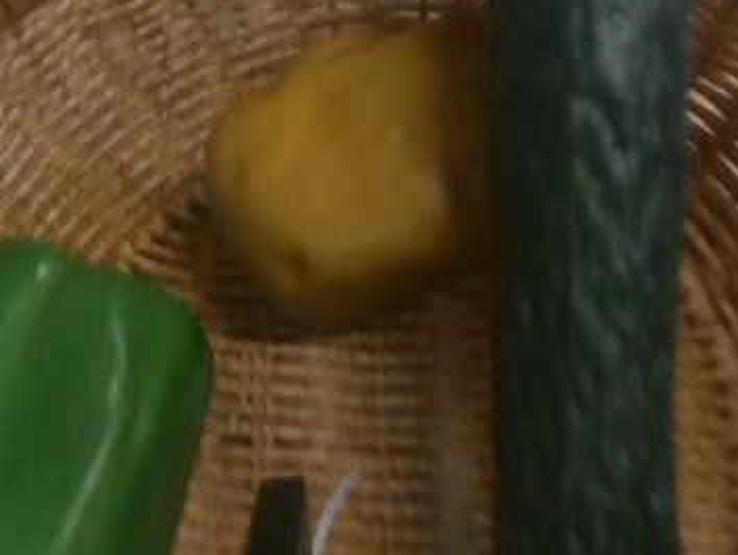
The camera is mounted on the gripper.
pixel of the green pepper	17,439
the cucumber z distance from camera	21.0 centimetres
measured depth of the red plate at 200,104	Not found
yellow-brown round fruit in view	Yes
